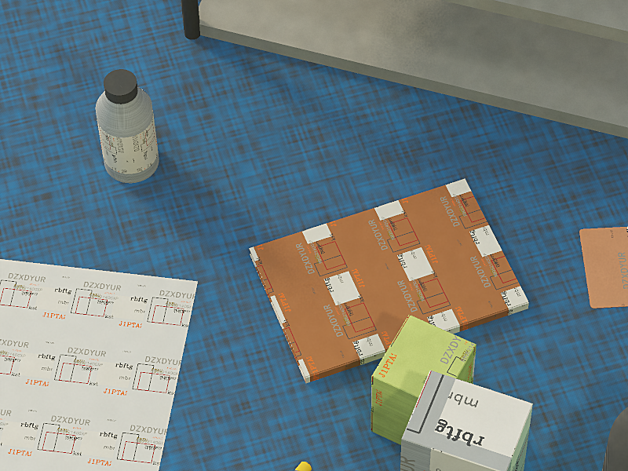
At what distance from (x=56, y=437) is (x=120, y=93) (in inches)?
12.29

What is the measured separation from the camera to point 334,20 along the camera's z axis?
2.098 m

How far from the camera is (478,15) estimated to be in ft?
6.887

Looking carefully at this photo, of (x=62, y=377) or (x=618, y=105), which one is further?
(x=618, y=105)

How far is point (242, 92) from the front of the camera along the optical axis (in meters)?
2.072

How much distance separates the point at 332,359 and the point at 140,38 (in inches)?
16.56

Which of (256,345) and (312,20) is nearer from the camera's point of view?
(256,345)

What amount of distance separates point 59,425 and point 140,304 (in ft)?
0.462

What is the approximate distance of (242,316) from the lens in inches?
75.94

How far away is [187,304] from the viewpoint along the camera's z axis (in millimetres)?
1936

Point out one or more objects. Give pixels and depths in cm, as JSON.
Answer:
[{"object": "bottle", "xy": [126, 129], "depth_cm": 194.4}]

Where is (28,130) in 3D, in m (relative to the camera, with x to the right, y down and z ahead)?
(-0.273, -0.100, 2.050)

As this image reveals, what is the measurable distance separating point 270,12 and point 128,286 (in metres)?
0.333

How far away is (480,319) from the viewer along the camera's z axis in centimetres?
191.2

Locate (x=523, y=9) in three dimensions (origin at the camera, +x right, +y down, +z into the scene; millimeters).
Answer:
(188, -203, 1930)

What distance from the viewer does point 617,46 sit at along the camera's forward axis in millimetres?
2074

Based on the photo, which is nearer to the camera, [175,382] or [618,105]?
[175,382]

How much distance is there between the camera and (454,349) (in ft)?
5.888
